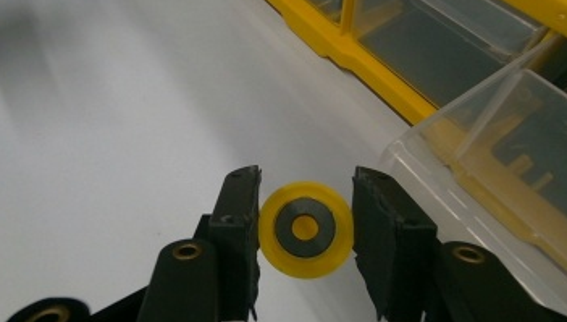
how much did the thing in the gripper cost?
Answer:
can't tell from a photo
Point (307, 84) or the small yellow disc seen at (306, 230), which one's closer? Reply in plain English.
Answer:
It looks like the small yellow disc seen at (306, 230) is nearer.
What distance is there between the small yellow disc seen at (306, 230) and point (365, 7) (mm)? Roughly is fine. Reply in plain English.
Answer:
They're about 196 mm apart.
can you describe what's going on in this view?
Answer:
a black two-fingered gripper is holding a round yellow piece with a dark grey ring on it, over a plain pale surface. at the upper right there's a yellow frame with clear plastic bins or drawers.
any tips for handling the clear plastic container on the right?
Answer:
move it gently and avoid squeezing its thin walls, since clear plastic can crack.
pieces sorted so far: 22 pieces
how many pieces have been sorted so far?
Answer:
22 pieces
